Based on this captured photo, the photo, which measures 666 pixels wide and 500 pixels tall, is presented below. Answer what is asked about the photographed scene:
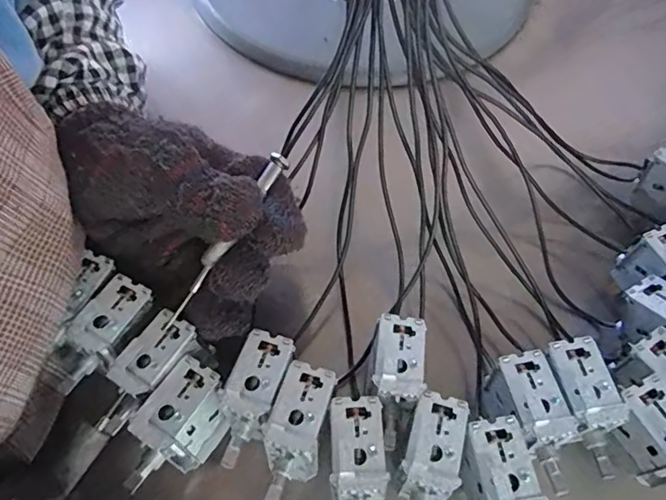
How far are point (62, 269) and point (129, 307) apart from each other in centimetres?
3.7

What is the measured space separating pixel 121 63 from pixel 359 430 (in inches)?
9.66

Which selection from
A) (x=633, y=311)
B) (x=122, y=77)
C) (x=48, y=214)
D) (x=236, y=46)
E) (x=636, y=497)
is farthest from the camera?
(x=636, y=497)

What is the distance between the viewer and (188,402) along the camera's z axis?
227mm

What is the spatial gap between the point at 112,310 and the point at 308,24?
28.9 centimetres

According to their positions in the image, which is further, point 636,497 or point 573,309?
point 636,497

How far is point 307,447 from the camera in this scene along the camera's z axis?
0.21m

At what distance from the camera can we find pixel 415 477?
0.21 meters

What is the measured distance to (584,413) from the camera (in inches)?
8.76

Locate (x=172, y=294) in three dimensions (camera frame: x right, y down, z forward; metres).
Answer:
(-0.084, 0.023, 0.273)

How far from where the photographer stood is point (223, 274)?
23.1 centimetres

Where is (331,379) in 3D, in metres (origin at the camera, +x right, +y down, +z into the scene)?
(-0.001, 0.057, 0.234)

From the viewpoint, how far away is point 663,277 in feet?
0.87

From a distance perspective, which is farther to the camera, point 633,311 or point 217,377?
point 633,311

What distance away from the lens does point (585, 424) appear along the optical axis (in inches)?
8.74

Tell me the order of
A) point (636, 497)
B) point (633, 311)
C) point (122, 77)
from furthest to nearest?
point (636, 497)
point (122, 77)
point (633, 311)

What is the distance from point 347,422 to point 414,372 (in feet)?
0.12

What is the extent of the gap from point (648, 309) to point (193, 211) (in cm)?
22.6

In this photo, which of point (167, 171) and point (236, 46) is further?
point (236, 46)

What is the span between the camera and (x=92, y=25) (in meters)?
0.31

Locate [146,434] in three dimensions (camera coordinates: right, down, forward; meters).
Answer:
(-0.077, 0.076, 0.218)

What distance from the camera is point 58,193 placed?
224 mm
